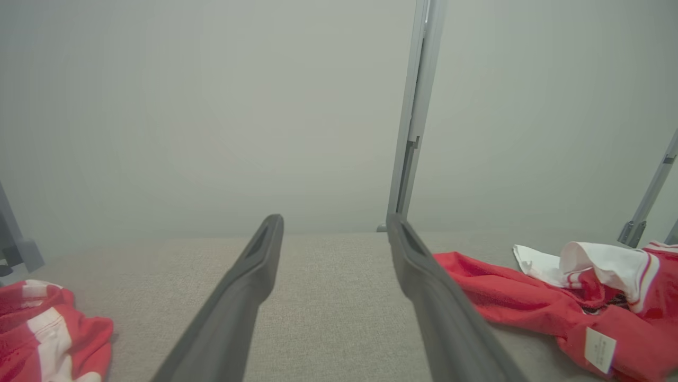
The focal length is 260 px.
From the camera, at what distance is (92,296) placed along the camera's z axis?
0.933 ft

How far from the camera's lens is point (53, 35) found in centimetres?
46.2

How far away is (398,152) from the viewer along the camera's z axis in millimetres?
699

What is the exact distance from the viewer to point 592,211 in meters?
0.882

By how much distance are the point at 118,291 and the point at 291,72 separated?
1.616 feet

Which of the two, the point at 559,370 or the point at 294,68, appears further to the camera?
the point at 294,68

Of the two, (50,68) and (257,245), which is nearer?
(257,245)

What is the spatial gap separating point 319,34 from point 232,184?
39.8cm

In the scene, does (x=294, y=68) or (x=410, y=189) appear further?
(x=410, y=189)

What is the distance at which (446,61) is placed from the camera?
0.637m

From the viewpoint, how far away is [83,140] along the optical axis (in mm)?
540

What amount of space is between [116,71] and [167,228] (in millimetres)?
366

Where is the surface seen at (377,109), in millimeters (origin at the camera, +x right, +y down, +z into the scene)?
(97, -186, 645)

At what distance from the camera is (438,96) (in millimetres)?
667

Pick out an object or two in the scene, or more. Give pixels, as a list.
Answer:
- white label [599,349]

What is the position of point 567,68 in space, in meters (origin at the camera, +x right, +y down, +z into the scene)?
(0.622, -0.317, 0.682)

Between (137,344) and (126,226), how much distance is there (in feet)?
1.708

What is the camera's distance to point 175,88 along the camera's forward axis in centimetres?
54.2
